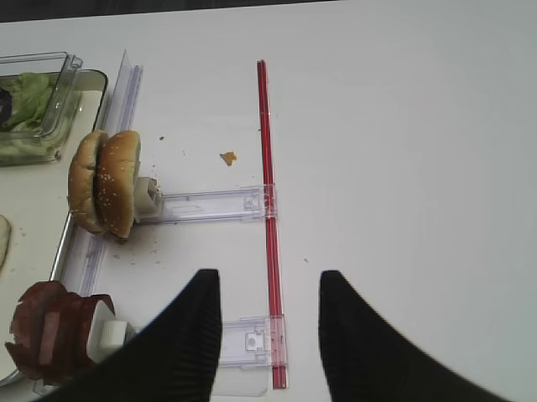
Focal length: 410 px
(1) Hey, is the crumb at x=227, y=157 within 20 cm of your fingertips right now? Return a boolean.
Solution: false
